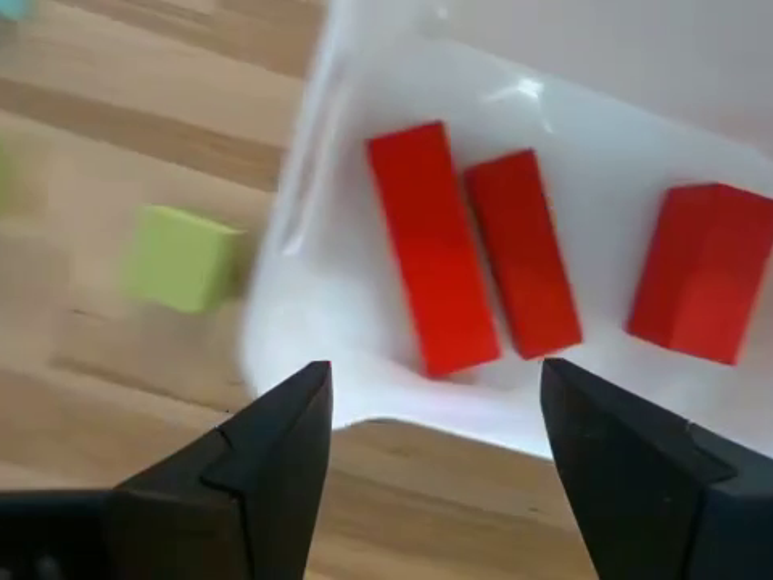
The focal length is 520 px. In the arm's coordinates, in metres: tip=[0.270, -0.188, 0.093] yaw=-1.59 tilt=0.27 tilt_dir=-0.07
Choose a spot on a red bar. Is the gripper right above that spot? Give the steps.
Red bar: at (503, 179)
Where the gripper would land: (418, 317)
Error right in the picture ~ 0.031 m
Error up in the picture ~ 0.052 m
Picture right, in the arm's axes = (cos(yaw), sin(yaw)) = (cos(-1.59), sin(-1.59)) = (-0.019, -1.000)
Picture up, in the arm's axes = (-sin(yaw), cos(yaw)) = (1.000, -0.019)
Move = error right * picture right + error up * picture up = 0.031 * (-0.019, -1.000) + 0.052 * (1.000, -0.019) = (0.051, -0.032) m
Goal = tip + move = (0.270, -0.188) + (0.051, -0.032) = (0.321, -0.220) m
Distance to move = sqrt(0.051**2 + (-0.032)**2) = 0.060 m
Lined up (within 0.02 m)? 0.060 >= 0.02, so no
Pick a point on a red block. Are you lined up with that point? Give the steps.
Red block: at (717, 226)
Where the gripper would land: (418, 317)
Error right in the picture ~ 0.109 m
Error up in the picture ~ 0.035 m
Picture right, in the arm's axes = (cos(yaw), sin(yaw)) = (cos(-1.59), sin(-1.59)) = (-0.019, -1.000)
Picture up, in the arm's axes = (-sin(yaw), cos(yaw)) = (1.000, -0.019)
Move = error right * picture right + error up * picture up = 0.109 * (-0.019, -1.000) + 0.035 * (1.000, -0.019) = (0.033, -0.110) m
Goal = tip + move = (0.270, -0.188) + (0.033, -0.110) = (0.303, -0.298) m
Distance to move = sqrt(0.033**2 + (-0.110)**2) = 0.115 m
Lined up (within 0.02 m)? 0.115 >= 0.02, so no
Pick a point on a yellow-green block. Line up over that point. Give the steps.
Yellow-green block: at (181, 265)
Where the gripper would land: (418, 317)
Error right in the picture ~ -0.083 m
Error up in the picture ~ 0.019 m
Picture right, in the arm's axes = (cos(yaw), sin(yaw)) = (cos(-1.59), sin(-1.59)) = (-0.019, -1.000)
Picture up, in the arm's axes = (-sin(yaw), cos(yaw)) = (1.000, -0.019)
Move = error right * picture right + error up * picture up = -0.083 * (-0.019, -1.000) + 0.019 * (1.000, -0.019) = (0.021, 0.083) m
Goal = tip + move = (0.270, -0.188) + (0.021, 0.083) = (0.291, -0.105) m
Distance to move = sqrt(0.021**2 + 0.083**2) = 0.086 m
Already lined up (within 0.02 m)? 0.086 >= 0.02, so no
